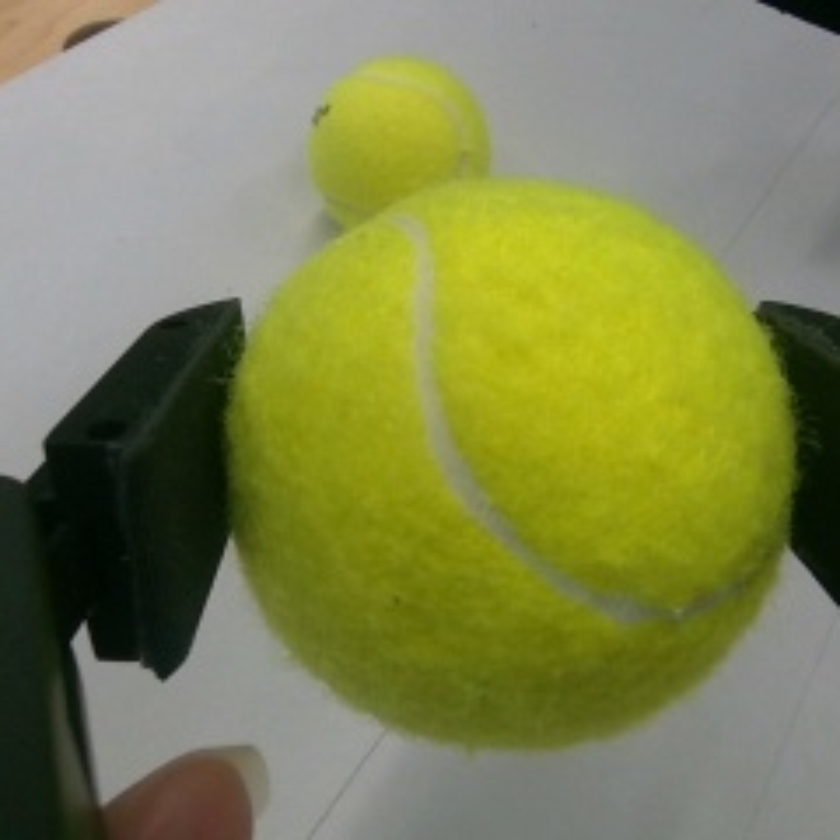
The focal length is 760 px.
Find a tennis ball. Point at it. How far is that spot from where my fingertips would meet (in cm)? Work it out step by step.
Where the fingertips would meet: pixel (481, 387), depth ~ 10.8 cm
Tennis ball: pixel (512, 414), depth ~ 7.5 cm
Forward = object depth - fingertip depth = 7.5 - 10.8 = -3.3 cm
Right of the fingertips ~ 0.2 cm
Down from the fingertips ~ 0.4 cm
Total distance = sqrt(forward**2 + right**2 + down**2) = sqrt((-3.3)**2 + 0.2**2 + 0.4**2) = 3.3 cm
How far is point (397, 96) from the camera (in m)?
0.251
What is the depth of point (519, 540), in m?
0.075
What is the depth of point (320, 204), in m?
0.309
